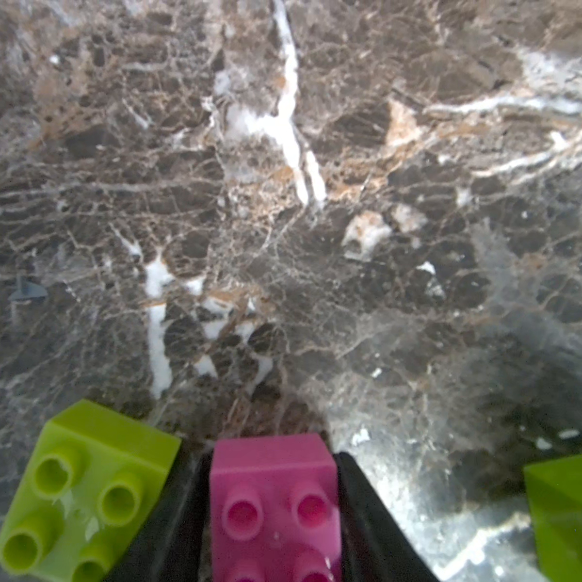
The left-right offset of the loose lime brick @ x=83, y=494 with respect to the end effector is 42 millimetres to the left.
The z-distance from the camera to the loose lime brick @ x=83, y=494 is 75 millimetres.
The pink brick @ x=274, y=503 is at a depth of 77 millimetres.
